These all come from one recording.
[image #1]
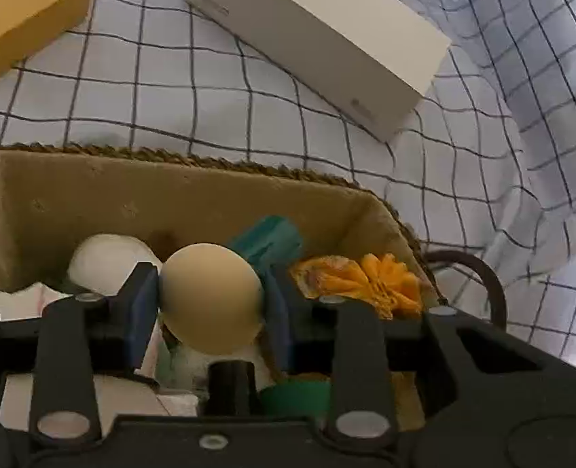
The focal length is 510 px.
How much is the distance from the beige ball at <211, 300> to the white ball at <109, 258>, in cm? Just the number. 11.2
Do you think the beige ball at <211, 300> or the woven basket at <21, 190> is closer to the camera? beige ball
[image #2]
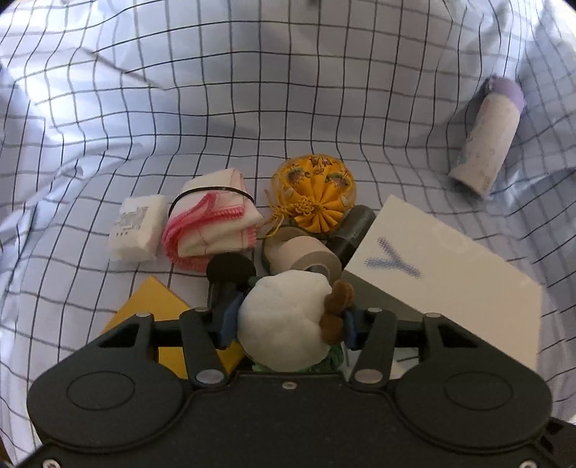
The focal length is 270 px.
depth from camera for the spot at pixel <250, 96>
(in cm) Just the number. 29.5
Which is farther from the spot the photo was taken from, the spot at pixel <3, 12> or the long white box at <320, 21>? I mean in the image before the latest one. long white box at <320, 21>
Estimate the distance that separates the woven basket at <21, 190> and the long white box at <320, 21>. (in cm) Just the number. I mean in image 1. 20.4
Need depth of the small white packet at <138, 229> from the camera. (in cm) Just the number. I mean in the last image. 19.7
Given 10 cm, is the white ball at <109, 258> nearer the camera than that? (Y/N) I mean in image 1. N
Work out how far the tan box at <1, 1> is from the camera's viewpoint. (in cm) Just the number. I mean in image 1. 22.4
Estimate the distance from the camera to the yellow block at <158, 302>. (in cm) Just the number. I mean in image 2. 15.9
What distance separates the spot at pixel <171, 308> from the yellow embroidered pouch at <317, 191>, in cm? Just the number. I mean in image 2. 15.2
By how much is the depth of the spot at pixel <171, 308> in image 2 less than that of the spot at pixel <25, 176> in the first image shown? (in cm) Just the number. 5.0
